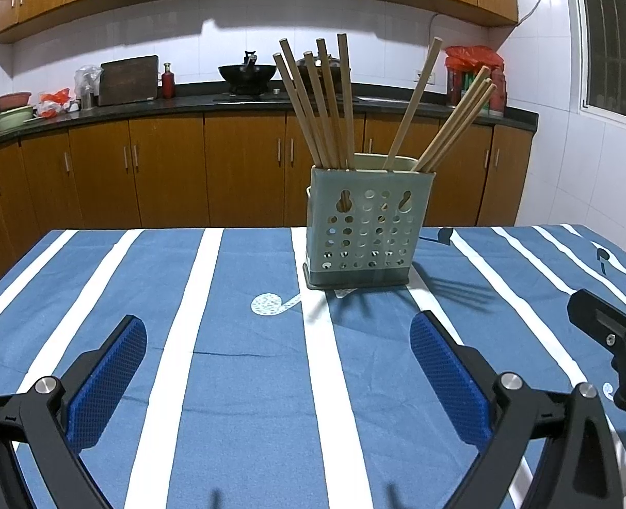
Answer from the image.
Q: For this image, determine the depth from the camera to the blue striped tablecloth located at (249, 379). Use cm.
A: ~25.0 cm
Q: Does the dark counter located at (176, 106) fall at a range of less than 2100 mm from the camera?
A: Yes
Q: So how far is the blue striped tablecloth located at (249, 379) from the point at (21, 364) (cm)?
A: ~23.0 cm
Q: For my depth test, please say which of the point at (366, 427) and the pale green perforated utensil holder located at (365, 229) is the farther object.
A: The pale green perforated utensil holder located at (365, 229)
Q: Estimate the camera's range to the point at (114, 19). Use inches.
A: ~52.3 in
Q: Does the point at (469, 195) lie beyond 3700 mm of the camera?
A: No
